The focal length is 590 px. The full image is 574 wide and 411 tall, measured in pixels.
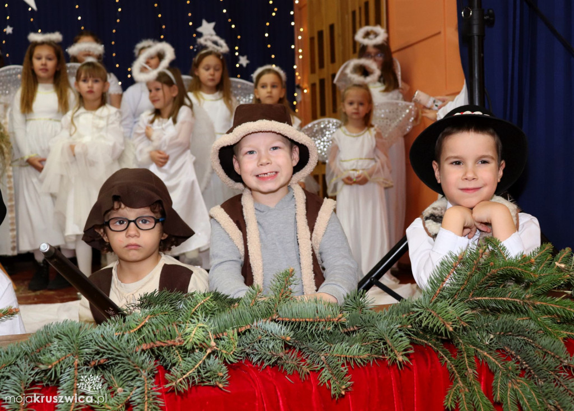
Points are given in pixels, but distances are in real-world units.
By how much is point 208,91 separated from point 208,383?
4925 millimetres

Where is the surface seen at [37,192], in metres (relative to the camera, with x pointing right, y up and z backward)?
(-2.13, 0.11, -5.05)

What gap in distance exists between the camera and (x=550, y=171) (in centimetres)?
234

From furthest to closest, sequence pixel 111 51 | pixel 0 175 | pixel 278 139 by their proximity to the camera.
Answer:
pixel 111 51 → pixel 0 175 → pixel 278 139

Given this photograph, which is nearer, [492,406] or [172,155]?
[492,406]

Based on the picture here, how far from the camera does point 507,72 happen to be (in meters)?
2.54

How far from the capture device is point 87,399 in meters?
0.73

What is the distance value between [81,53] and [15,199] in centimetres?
148

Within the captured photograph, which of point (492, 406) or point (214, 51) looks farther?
point (214, 51)

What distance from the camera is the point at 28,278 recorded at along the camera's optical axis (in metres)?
5.44

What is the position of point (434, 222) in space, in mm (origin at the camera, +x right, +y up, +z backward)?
(438, -50, -1755)

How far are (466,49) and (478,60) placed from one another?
1.15ft

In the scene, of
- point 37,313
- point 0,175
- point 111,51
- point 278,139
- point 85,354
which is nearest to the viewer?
point 85,354

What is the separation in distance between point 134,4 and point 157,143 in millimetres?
2472

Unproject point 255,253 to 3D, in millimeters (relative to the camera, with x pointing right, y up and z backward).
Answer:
(-100, -152, -1865)

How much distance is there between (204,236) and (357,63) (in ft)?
7.12

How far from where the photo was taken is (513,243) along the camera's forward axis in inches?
58.0

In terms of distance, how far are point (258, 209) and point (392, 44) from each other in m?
4.51

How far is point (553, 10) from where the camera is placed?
7.42 ft

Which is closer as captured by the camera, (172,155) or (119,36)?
(172,155)

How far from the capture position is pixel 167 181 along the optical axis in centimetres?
500

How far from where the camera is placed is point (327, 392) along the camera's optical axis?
832mm

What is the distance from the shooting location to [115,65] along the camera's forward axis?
6629 mm
